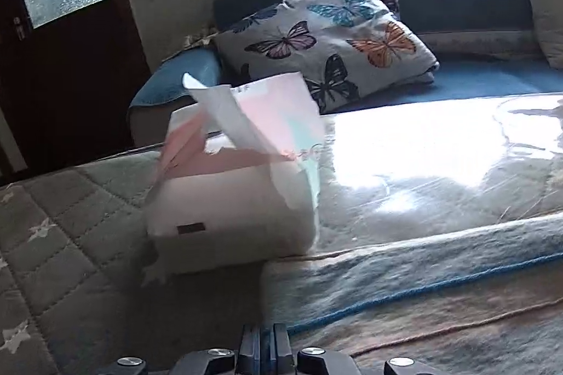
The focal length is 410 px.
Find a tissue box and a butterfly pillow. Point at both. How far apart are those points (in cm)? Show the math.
Tissue box: at (233, 197), depth: about 20.1 cm
Butterfly pillow: at (333, 32), depth: about 119.8 cm
Offset in the image plane: about 69.3 cm
Depth offset = 119.8 - 20.1 = 99.7 cm
Total distance = sqrt(offset in the image plane^2 + depth offset^2) = sqrt(69.3^2 + 99.7^2) = 121.4 cm
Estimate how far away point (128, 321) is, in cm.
20.8
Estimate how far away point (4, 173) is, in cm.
197.4
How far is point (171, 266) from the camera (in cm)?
22.3
